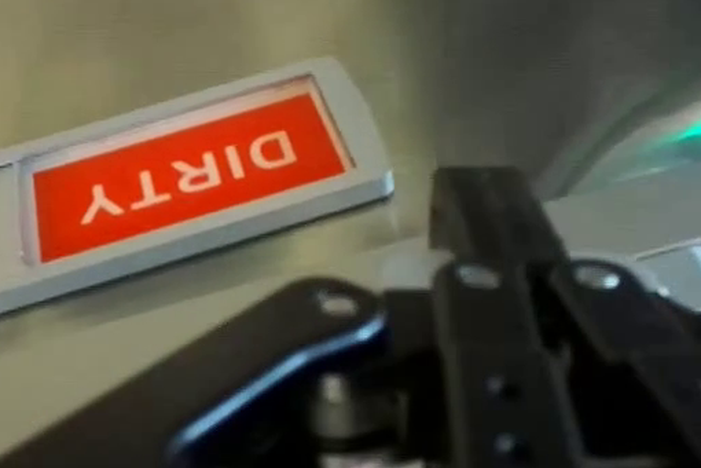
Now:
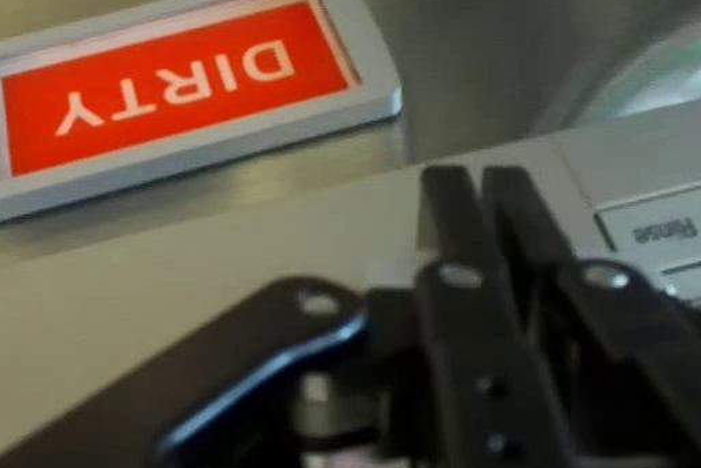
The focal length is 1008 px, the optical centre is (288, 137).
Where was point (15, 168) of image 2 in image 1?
[44, 255]
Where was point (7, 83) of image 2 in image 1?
[38, 178]
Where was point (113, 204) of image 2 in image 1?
[132, 285]
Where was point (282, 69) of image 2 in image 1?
[285, 157]
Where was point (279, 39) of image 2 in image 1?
[283, 129]
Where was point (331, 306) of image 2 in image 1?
on the gripper
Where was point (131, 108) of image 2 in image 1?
[148, 197]
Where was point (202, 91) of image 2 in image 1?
[213, 180]
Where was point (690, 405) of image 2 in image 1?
on the gripper
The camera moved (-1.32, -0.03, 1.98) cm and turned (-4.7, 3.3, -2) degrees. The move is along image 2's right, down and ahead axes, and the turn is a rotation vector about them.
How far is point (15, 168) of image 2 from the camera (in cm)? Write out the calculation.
Match in image 1: (44, 255)
Lens distortion: small
With the camera's turn undone = (44, 255) rotated by (4.7, -3.3, 2) degrees = (-19, 163)
Disparity in x = -19 - 15 = -34 px
Pixels from centre = -19 - 288 = -307 px
Depth = (focal length × move right - pixels from centre × move ahead) / disparity = (1008 × (-1.32) - (-307) × 1.98) / (-34) = (-1330.56 - (-607.86)) / (-34) = -722.7 / (-34) = 21.3 cm
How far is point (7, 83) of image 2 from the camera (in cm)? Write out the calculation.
Match in image 1: (38, 178)
Lens distortion: small
With the camera's turn undone = (38, 178) rotated by (4.7, -3.3, 2) degrees = (-25, 85)
Disparity in x = -25 - 7 = -32 px
Pixels from centre = -25 - 288 = -313 px
Depth = (focal length × move right - pixels from centre × move ahead) / disparity = (1008 × (-1.32) - (-313) × 1.98) / (-32) = (-1330.56 - (-619.74)) / (-32) = -710.82 / (-32) = 22.2 cm
